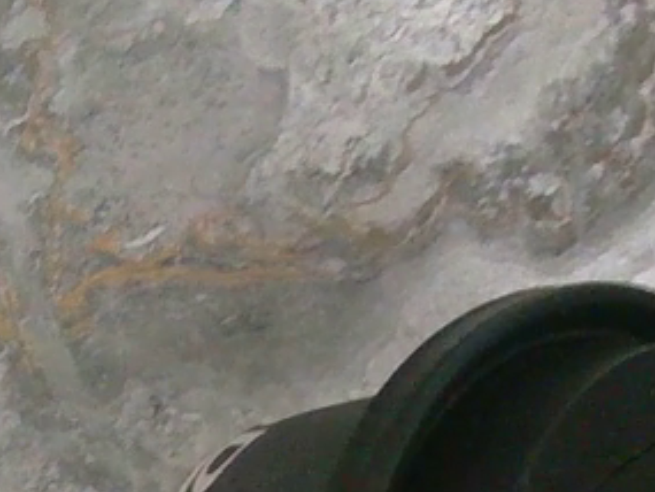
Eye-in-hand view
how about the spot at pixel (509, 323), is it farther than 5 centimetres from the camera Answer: yes
